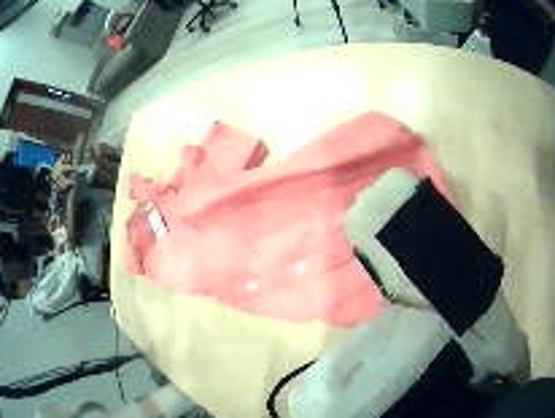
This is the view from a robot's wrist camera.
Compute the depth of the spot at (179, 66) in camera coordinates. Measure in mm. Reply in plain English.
The estimated depth of the spot at (179, 66) from the camera is 1849 millimeters.
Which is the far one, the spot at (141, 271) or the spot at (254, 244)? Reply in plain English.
In terms of distance to the camera, between the spot at (141, 271) and the spot at (254, 244) the larger belongs to the spot at (141, 271).
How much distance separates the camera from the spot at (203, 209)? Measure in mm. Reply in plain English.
The distance from the camera to the spot at (203, 209) is 289 millimeters.
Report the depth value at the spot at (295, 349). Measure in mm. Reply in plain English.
The camera depth at the spot at (295, 349) is 262 millimeters.
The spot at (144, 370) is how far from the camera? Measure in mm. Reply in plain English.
Measured from the camera, the spot at (144, 370) is 1338 millimeters away.
